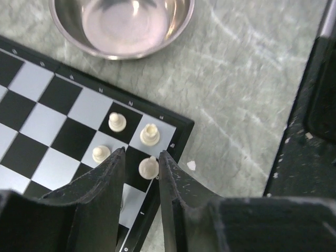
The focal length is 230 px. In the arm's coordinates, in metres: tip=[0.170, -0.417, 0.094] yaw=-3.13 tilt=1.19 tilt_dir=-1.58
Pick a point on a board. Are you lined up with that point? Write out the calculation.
Board: at (24, 131)
Where the gripper would land if lowered vertically: (141, 164)
Offset right in the picture ≈ -0.108 m
Offset up in the picture ≈ 0.029 m
Picture right, in the arm's axes = (cos(yaw), sin(yaw)) = (cos(-3.13), sin(-3.13)) = (-1.000, -0.012)
Picture up, in the arm's axes = (-sin(yaw), cos(yaw)) = (0.012, -1.000)
Move = offset right × picture right + offset up × picture up = -0.108 × (-1.000, -0.012) + 0.029 × (0.012, -1.000) = (0.108, -0.028) m
Goal = tip + move = (0.170, -0.417) + (0.108, -0.028) = (0.278, -0.445) m
Distance to move = √(0.108² + (-0.028)²) = 0.112 m
Lined up (within 0.02 m)? 0.112 ≥ 0.02, so no
